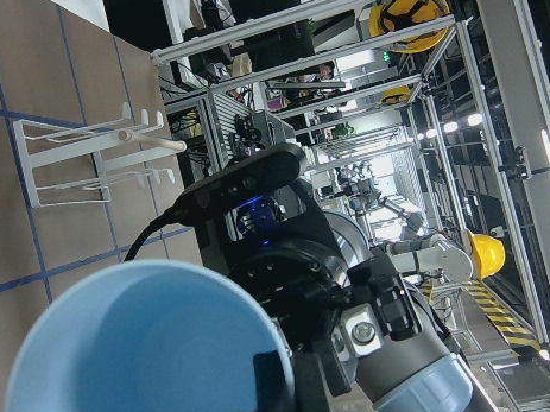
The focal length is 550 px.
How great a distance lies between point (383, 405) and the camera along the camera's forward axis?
43.4 cm

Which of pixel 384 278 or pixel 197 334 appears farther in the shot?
pixel 384 278

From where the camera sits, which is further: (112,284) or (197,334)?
(197,334)

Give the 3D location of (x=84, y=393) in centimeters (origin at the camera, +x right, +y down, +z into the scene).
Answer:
(-6.5, 6.4, 18.6)

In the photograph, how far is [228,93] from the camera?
8.033 ft

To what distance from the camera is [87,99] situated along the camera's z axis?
1032mm

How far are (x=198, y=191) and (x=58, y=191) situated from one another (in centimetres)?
60.5

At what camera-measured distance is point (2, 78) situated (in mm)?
780

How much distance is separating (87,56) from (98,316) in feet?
3.278

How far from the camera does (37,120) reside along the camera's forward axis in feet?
2.783

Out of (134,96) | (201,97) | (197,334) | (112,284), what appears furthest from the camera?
(201,97)

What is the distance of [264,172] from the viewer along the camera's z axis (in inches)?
12.98

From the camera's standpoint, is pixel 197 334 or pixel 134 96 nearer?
pixel 197 334

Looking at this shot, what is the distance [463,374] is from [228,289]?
342mm

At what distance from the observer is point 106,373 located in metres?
0.195

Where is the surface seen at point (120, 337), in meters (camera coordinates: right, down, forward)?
(-0.056, 0.048, 0.197)

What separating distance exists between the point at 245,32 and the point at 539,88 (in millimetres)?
738

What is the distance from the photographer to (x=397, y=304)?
0.787 feet

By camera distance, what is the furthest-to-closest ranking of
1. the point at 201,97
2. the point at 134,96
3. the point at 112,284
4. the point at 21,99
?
the point at 201,97 > the point at 134,96 > the point at 21,99 > the point at 112,284

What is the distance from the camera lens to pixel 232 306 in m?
0.198

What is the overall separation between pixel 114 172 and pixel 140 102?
0.960ft

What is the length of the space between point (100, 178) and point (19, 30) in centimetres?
28.6

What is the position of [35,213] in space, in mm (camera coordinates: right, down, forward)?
(-351, 11, 790)
